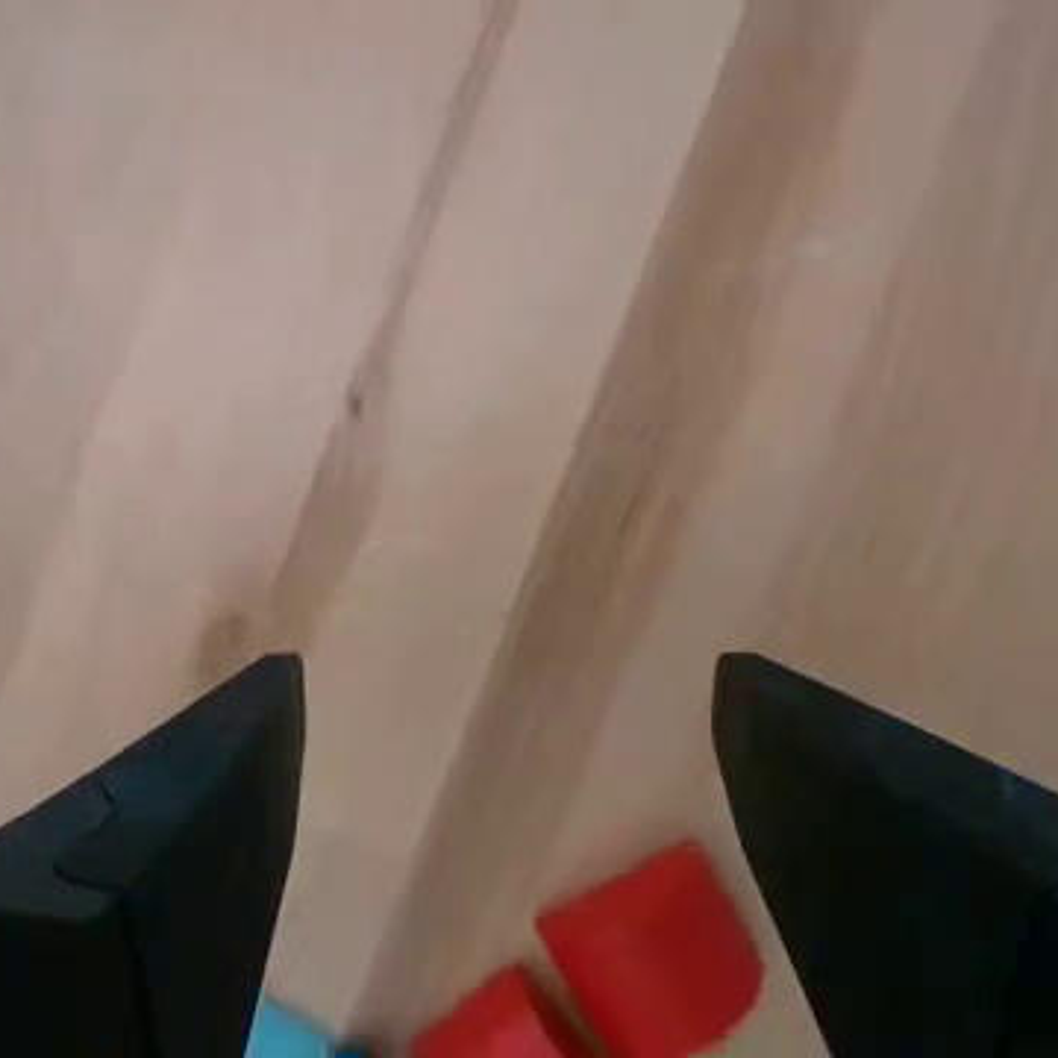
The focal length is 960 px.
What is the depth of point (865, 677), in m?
0.193
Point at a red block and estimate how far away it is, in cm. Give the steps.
Position in the image: (650, 941)
Edge pixels: (580, 1003), (738, 919)
Apparent span = √((738 - 580)² + (1003 - 919)²) = 179 px
Actual span ≈ 3.6 cm
Distance from the camera = focal length × actual span / apparent span = 960 × 3.6 / 179 = 19.3 cm
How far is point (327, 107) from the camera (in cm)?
18.7
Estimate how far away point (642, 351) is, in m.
0.189
